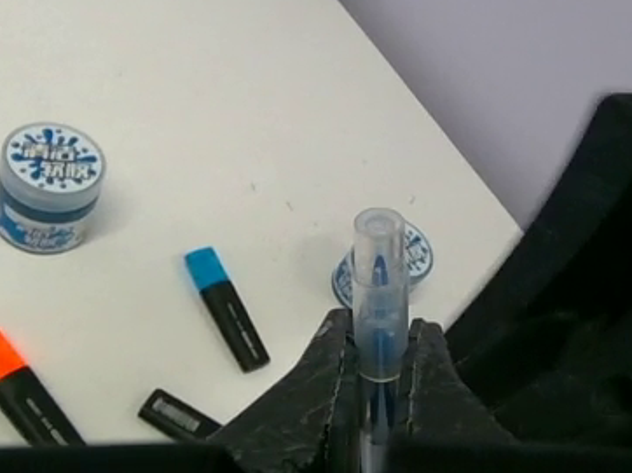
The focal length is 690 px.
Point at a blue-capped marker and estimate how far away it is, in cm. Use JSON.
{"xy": [203, 266], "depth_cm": 53.3}
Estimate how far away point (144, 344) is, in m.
0.488
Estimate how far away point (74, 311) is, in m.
0.475
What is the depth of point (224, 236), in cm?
57.7
